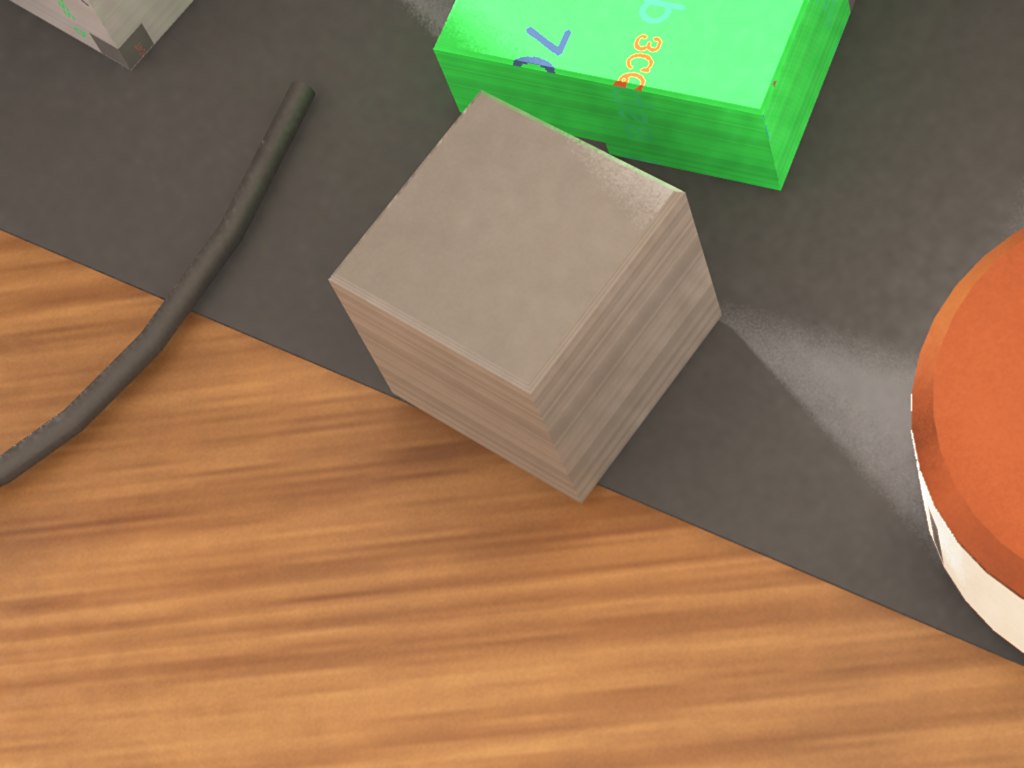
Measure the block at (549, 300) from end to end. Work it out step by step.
Actual span ≈ 6.4 cm
Edge pixels: (401, 190), (666, 387)
Span in the image = √((666 − 401)² + (387 − 190)²) = 330 px
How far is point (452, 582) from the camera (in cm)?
45.6
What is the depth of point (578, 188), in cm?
43.3
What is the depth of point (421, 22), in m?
0.519
